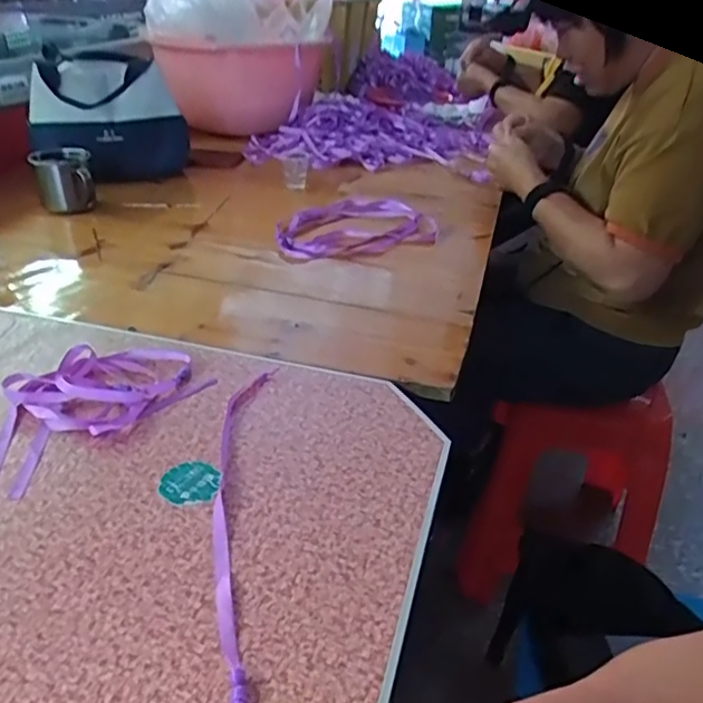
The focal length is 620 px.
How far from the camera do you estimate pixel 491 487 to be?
122.7 cm

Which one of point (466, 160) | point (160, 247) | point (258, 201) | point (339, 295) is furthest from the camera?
point (466, 160)

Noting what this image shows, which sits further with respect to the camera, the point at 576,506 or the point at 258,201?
the point at 576,506

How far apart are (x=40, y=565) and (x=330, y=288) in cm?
43.0

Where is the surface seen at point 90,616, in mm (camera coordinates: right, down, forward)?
(-157, 160, 376)

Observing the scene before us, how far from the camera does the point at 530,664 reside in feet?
2.36

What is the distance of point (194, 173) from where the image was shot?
1192 millimetres

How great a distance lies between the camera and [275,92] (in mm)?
1264

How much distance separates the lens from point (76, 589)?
390 millimetres

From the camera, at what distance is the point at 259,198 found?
109.7 cm

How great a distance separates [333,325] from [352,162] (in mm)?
658

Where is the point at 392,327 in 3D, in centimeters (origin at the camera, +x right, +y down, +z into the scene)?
(4.4, -2.6, 66.8)

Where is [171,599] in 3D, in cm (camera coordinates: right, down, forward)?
(-11.2, 15.4, 38.7)

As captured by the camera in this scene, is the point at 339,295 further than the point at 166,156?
No

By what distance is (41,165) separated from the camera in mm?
907

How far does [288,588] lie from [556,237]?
630 millimetres

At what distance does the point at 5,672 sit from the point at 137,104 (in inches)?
36.05

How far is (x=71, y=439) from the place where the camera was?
507mm

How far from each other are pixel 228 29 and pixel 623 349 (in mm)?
1055

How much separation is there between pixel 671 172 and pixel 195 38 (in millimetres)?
935

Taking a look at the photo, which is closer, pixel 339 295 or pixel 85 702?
pixel 85 702

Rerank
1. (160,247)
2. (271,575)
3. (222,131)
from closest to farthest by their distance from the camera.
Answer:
(271,575) < (160,247) < (222,131)

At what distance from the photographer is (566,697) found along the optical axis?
11.18 inches
